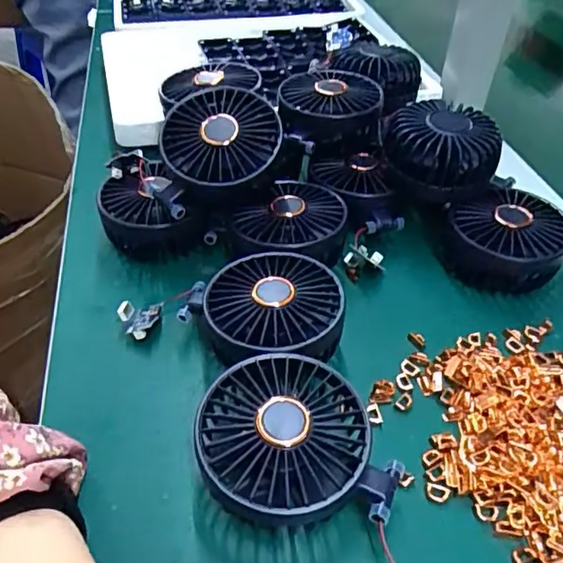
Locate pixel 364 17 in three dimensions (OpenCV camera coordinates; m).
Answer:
(0.146, -0.464, 0.956)

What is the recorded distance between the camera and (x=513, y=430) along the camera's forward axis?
30.8cm

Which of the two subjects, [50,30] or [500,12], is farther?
[50,30]

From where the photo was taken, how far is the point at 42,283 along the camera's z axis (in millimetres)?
616

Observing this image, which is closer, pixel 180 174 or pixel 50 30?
pixel 180 174

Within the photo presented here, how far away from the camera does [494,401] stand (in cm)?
32.5

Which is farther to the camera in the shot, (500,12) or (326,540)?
(500,12)

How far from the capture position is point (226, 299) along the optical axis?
0.34 metres

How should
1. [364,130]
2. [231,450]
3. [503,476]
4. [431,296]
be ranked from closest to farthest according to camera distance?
[231,450], [503,476], [431,296], [364,130]

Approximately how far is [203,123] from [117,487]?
0.25m

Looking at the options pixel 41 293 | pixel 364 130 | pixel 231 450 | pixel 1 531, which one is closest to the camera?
pixel 1 531

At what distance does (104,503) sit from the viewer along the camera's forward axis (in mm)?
277

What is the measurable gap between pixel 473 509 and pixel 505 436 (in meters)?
0.05

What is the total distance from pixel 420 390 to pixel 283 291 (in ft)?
0.35

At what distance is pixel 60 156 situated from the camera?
1.07 meters

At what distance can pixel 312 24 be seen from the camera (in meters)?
0.88

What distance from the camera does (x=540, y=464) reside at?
0.29 m

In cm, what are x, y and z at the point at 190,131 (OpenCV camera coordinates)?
(-6.6, -11.0, 39.5)

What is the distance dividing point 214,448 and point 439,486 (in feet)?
0.41

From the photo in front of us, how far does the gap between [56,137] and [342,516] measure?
0.97m

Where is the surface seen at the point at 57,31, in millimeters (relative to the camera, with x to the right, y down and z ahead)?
(-597, -665, 1434)

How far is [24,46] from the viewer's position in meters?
2.00
